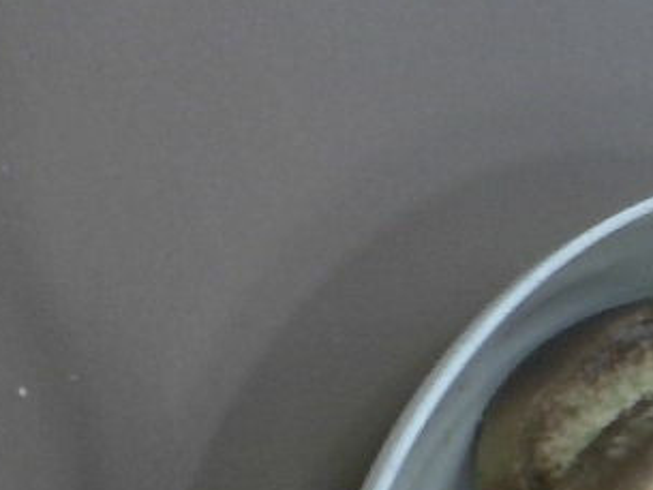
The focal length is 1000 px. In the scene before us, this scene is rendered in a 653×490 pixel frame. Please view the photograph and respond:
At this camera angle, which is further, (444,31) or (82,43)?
(444,31)

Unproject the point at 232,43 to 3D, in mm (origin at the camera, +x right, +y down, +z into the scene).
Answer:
(-16, -35, 174)

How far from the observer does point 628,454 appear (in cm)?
15.0

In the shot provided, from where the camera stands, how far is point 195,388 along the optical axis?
0.543 ft

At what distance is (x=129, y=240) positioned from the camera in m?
0.163

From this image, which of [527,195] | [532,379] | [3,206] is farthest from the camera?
[527,195]

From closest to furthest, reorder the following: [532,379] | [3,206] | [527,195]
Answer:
[3,206] < [532,379] < [527,195]

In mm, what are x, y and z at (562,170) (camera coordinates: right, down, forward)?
(45, -15, 201)

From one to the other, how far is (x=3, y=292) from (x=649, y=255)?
11.4cm

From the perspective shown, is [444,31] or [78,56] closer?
[78,56]

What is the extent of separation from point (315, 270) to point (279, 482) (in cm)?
3.7

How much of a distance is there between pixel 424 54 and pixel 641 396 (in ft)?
0.236

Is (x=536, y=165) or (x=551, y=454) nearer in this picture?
(x=551, y=454)

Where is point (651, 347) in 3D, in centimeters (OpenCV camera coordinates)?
(5.5, 1.8, 17.9)

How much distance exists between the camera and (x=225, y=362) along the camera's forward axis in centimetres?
16.8

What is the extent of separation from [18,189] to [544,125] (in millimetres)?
103

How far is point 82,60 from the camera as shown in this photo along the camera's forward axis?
0.531ft

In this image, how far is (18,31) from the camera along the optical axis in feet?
0.518

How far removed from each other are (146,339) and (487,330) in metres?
0.056

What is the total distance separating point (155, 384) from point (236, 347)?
0.61 inches

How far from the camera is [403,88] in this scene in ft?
0.615

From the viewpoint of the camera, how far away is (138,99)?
0.543ft

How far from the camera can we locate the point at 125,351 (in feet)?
0.528
